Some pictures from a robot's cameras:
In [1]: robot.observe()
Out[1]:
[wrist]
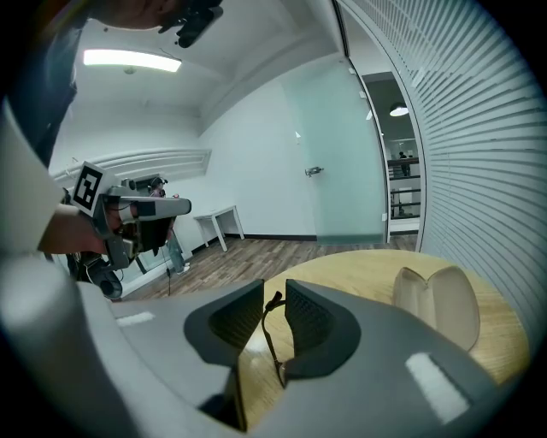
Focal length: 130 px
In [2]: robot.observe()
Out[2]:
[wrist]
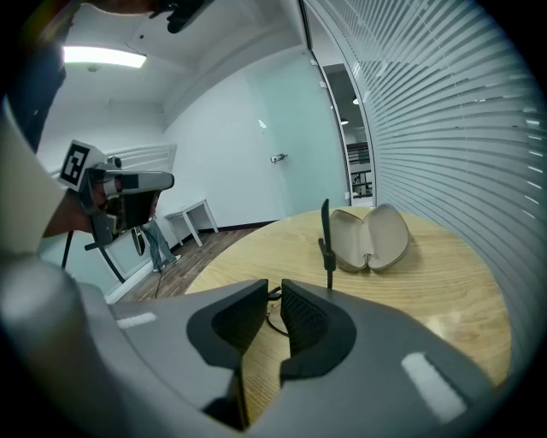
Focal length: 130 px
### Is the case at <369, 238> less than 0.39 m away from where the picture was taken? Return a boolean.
true

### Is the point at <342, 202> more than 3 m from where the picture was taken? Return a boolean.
false

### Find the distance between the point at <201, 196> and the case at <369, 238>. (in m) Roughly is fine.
2.7

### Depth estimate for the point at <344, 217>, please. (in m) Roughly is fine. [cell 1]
1.5

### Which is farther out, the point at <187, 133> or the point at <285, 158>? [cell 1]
point at <187, 133>

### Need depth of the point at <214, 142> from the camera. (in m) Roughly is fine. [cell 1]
2.2

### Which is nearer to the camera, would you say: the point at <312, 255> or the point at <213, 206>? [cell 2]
point at <312, 255>

